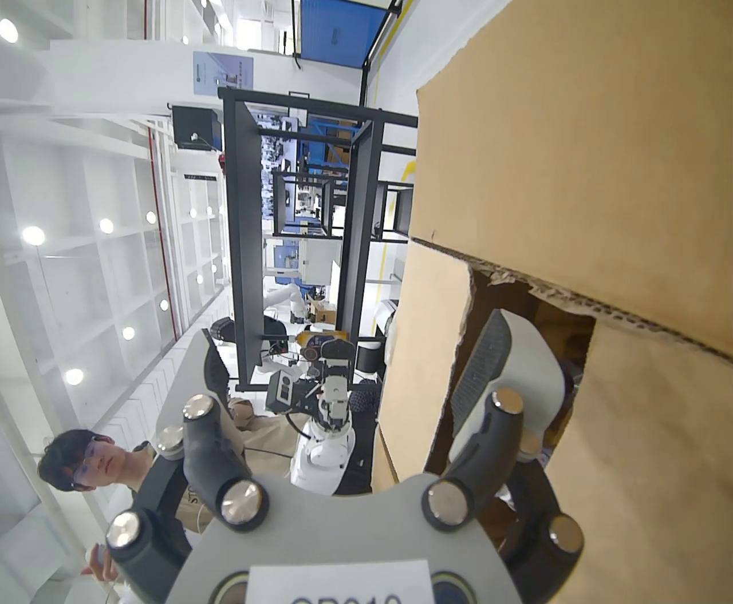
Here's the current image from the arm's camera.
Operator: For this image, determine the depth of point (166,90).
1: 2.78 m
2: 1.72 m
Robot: 1
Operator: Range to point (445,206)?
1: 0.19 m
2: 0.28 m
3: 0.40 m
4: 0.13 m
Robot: 1
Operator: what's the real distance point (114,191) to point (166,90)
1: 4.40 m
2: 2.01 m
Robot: 2
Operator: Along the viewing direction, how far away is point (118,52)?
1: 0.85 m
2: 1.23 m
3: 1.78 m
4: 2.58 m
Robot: 4
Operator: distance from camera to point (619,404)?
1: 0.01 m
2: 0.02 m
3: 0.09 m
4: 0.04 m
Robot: 3
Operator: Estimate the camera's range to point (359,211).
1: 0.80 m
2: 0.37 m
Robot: 1
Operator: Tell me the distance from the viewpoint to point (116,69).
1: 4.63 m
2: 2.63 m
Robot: 2
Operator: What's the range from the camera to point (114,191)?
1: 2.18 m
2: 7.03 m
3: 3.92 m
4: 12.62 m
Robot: 3
